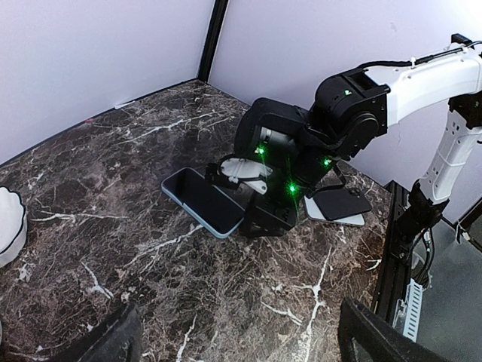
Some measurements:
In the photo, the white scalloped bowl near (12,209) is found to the left of the gripper.
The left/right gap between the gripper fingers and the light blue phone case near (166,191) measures 12.3 cm left.
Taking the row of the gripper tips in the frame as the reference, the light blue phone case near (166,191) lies above it.
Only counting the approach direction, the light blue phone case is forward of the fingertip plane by 33.1 cm.
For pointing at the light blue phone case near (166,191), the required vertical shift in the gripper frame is down.
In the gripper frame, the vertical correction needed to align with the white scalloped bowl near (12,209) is 7.4 cm down.
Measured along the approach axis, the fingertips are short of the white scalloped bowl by 19.2 cm.
